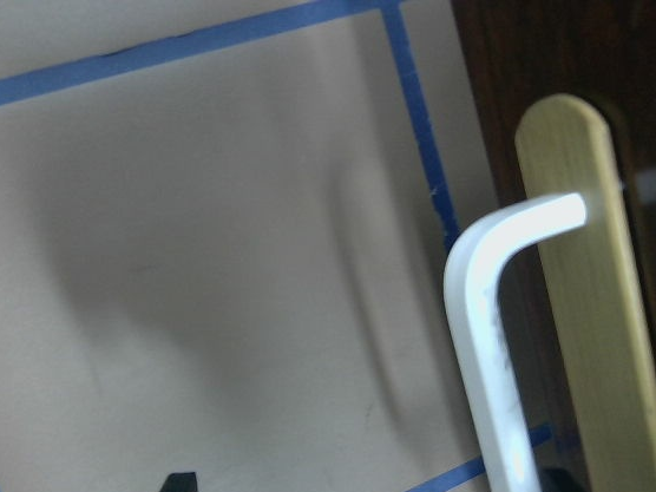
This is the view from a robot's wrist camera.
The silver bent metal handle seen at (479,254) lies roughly 2.9 inches from the fingertips.
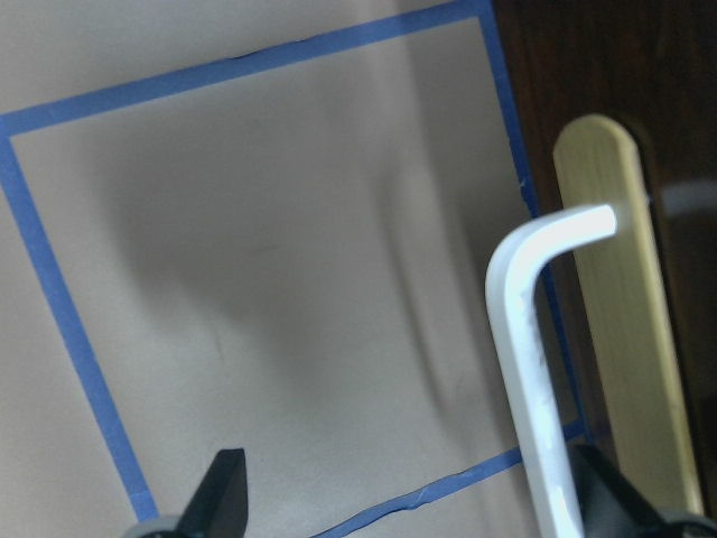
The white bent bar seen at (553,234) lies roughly 3.2 inches from the fingertips.
